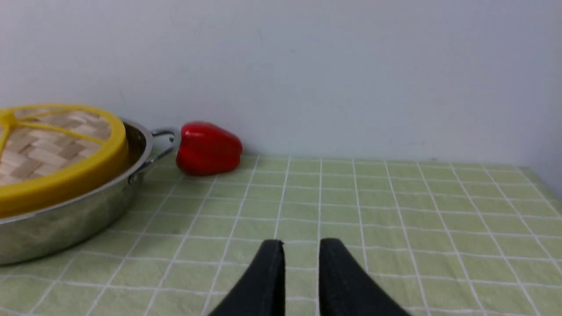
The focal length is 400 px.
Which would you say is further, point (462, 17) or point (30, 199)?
point (462, 17)

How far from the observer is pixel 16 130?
1.386 feet

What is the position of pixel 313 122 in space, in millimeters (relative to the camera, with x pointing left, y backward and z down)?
(-35, -593, -63)

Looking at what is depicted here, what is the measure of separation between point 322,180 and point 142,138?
0.243 m

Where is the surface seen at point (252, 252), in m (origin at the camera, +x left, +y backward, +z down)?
(0.039, -0.412, 0.091)

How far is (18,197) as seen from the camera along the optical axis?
1.170 ft

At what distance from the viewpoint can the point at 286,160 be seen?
603 mm

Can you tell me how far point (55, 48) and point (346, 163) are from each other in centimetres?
44.8

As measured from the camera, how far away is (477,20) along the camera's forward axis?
1.662 ft

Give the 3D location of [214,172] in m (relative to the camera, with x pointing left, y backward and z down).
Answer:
(0.105, -0.558, 0.011)

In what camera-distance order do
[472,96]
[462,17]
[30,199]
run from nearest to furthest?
[30,199] → [462,17] → [472,96]

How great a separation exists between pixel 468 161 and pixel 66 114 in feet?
1.820

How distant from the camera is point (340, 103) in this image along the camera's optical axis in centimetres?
57.6

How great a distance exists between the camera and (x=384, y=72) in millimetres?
550

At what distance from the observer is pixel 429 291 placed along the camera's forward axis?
1.209ft

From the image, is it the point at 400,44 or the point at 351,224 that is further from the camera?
the point at 400,44

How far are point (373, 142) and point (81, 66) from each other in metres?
0.441

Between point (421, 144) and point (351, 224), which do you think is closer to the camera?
point (351, 224)

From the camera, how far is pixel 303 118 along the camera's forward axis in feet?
1.937

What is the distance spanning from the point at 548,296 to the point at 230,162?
0.397 metres

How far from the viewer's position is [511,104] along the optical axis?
0.557 meters

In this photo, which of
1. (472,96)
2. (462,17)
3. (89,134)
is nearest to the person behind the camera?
(89,134)

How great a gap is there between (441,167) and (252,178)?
0.279m
